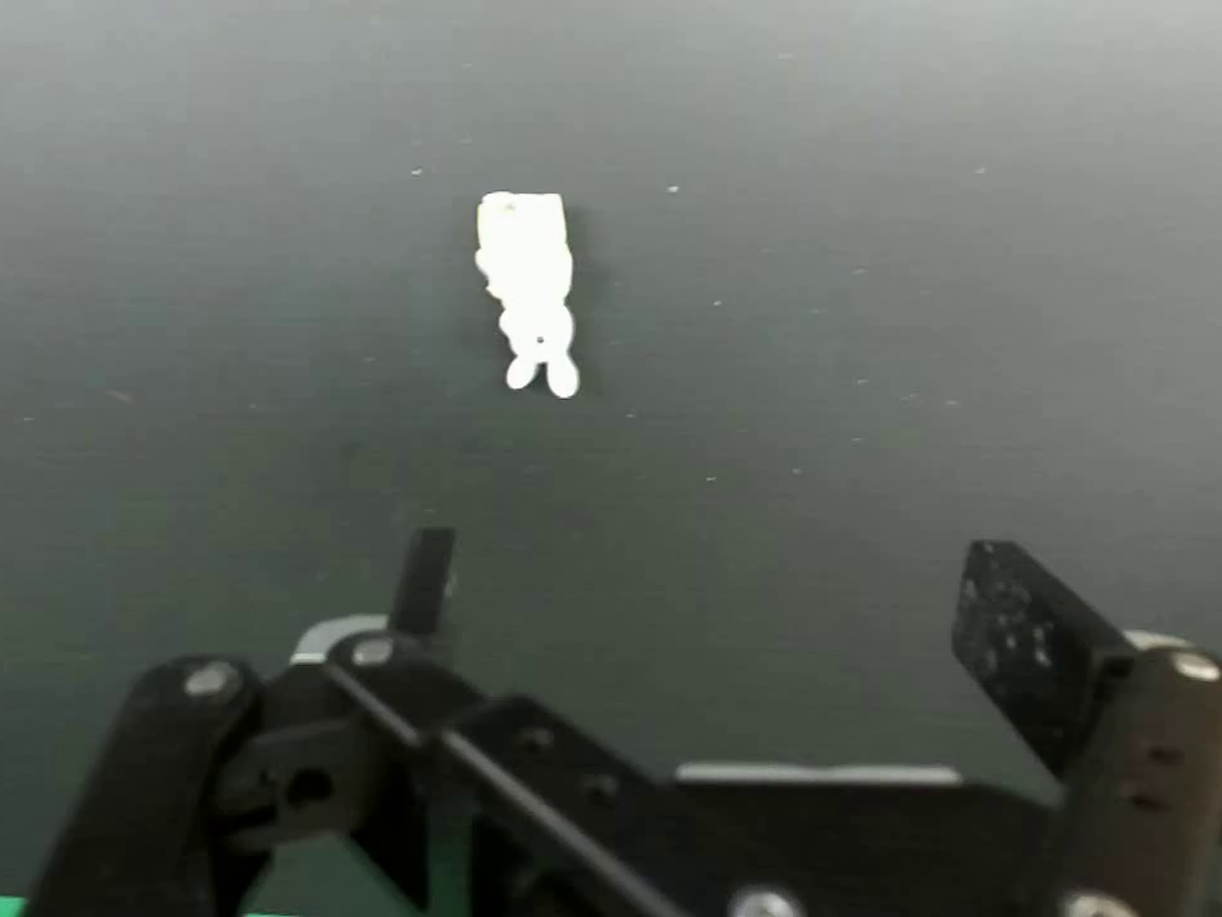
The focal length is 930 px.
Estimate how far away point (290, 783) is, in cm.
11.4
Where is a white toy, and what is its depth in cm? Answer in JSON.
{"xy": [531, 275], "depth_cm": 43.2}
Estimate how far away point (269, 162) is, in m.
0.438
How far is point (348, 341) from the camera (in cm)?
47.1
